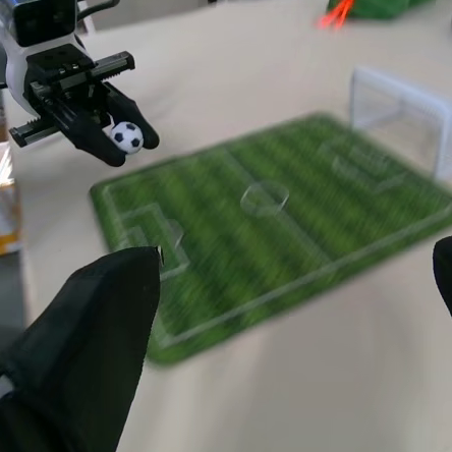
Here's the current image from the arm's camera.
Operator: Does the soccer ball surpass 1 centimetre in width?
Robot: Yes
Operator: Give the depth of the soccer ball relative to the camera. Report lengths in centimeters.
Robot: The z-distance from the camera to the soccer ball is 27.4 centimetres.
